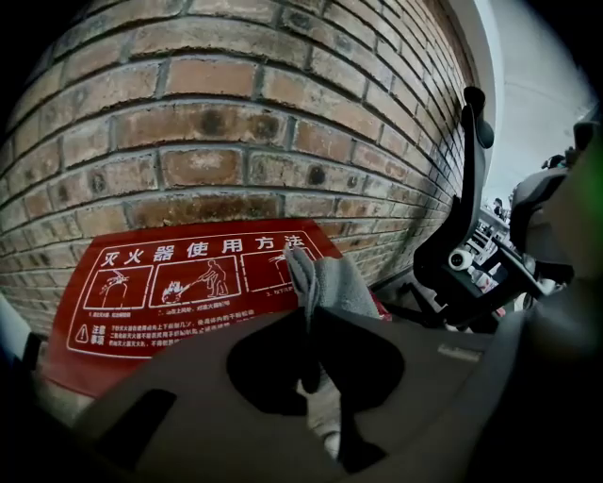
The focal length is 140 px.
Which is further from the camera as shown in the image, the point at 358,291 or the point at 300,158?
the point at 300,158

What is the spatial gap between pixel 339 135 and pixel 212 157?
0.200 meters

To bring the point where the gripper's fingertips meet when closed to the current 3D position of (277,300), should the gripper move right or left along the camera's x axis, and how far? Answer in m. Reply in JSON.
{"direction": "left", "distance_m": 0.031}

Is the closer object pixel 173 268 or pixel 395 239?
pixel 173 268

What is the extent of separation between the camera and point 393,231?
49.8 cm

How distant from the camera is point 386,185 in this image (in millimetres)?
331

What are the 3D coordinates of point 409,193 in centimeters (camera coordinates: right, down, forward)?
(35.7, -15.4, 40.7)

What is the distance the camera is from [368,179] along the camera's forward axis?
0.959 ft

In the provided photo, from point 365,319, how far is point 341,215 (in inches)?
10.70

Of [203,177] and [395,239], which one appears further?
[395,239]

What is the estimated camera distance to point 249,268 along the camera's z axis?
0.437 ft

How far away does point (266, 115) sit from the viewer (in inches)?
5.86

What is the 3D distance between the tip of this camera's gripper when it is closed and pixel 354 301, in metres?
0.036

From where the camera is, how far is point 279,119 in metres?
0.158

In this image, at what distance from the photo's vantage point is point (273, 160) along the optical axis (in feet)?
0.623

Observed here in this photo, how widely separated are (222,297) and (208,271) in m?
0.032

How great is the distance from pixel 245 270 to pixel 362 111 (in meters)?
0.310

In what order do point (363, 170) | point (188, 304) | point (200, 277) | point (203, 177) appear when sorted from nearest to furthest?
point (188, 304) → point (200, 277) → point (203, 177) → point (363, 170)

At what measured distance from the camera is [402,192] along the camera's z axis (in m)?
0.384

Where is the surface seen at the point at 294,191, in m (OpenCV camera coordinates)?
(-0.016, -0.080, 0.234)

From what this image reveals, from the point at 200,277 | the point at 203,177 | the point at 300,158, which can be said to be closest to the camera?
the point at 200,277

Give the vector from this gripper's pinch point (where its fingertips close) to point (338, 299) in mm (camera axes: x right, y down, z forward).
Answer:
(22, -2, 4)

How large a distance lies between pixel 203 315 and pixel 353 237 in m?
0.378

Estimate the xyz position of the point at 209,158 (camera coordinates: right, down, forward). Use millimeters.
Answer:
(-122, -105, 150)

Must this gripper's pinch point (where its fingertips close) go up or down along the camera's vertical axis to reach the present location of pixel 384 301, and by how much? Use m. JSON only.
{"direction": "down", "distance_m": 0.338}

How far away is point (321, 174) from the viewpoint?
23.6 cm

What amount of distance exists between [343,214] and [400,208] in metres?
0.271
